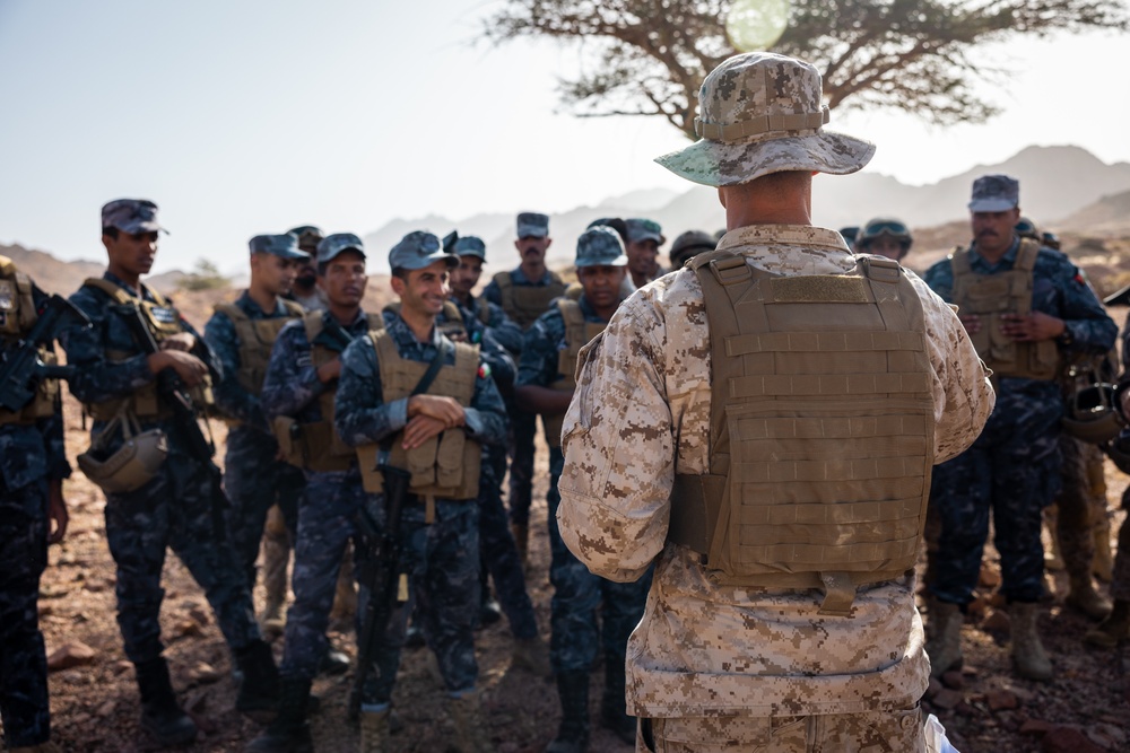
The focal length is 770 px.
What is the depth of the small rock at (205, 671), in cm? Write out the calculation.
Edge pixels: (185, 673), (221, 674)
True size ~ 20.7 cm
Size in the image = sqrt((221 - 185)**2 + (674 - 673)**2) = 36 px
Depth = focal length * true size / size in the image = 770 * 20.7 / 36 = 442.8 cm
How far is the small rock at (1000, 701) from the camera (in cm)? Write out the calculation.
Edge pixels: (986, 700), (1019, 700)
True size ~ 16.3 cm
Size in the image = 1019 - 986 = 33 px
Depth = focal length * true size / size in the image = 770 * 16.3 / 33 = 380.3 cm
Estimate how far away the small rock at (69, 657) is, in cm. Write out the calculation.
Edge pixels: (47, 663), (95, 652)
True size ~ 28.8 cm
Size in the image = sqrt((95 - 47)**2 + (663 - 652)**2) = 49 px
Depth = focal length * true size / size in the image = 770 * 28.8 / 49 = 452.6 cm
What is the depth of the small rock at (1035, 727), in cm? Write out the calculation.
Edge pixels: (1020, 725), (1054, 727)
True size ~ 15.5 cm
Size in the image = sqrt((1054 - 1020)**2 + (727 - 725)**2) = 34 px
Depth = focal length * true size / size in the image = 770 * 15.5 / 34 = 351.0 cm
